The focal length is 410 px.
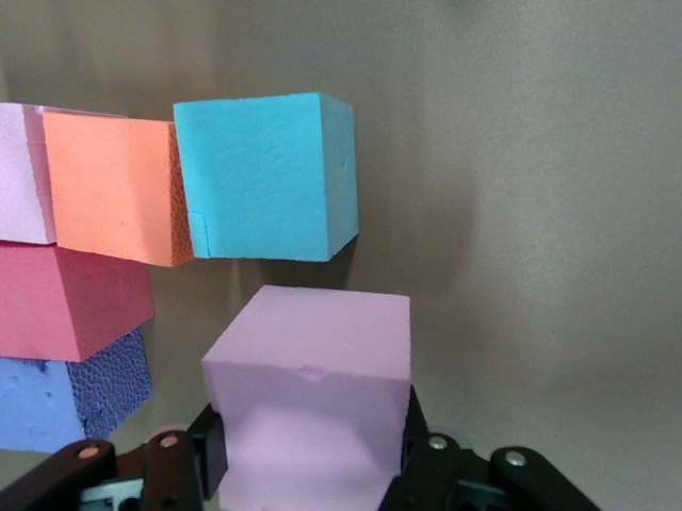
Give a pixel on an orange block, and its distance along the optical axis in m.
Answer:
(112, 186), 0.172 m

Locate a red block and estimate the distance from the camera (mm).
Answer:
(69, 305), 194 mm

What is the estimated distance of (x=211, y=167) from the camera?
0.516 ft

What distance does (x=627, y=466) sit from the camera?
21.1cm

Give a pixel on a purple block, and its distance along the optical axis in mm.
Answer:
(65, 399), 211 mm

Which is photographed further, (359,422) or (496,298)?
(496,298)

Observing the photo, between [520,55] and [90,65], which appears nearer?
[520,55]

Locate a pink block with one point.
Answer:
(21, 171)

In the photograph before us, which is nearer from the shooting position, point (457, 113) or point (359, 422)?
point (359, 422)

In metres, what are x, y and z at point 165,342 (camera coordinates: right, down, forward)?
(-0.113, 0.052, 0.261)

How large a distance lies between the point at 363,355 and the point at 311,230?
5.3cm

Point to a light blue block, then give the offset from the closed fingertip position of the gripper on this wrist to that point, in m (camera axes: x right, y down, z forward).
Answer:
[266,176], offset (-0.018, -0.093, -0.011)

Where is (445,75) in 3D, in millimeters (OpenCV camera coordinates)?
(45, -83, 183)

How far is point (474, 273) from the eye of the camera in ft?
0.67

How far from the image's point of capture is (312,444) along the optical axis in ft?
0.42

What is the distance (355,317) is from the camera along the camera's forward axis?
14.8 cm

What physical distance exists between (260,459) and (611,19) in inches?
8.32

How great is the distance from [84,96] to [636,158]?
0.28 meters

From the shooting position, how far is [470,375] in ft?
0.72

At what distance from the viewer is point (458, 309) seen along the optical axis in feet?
0.69

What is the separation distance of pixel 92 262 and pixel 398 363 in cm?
17.0

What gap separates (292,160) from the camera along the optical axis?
0.15 m

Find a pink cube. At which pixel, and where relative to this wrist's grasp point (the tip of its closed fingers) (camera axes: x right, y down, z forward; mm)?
(310, 410), offset (0, -17, -41)
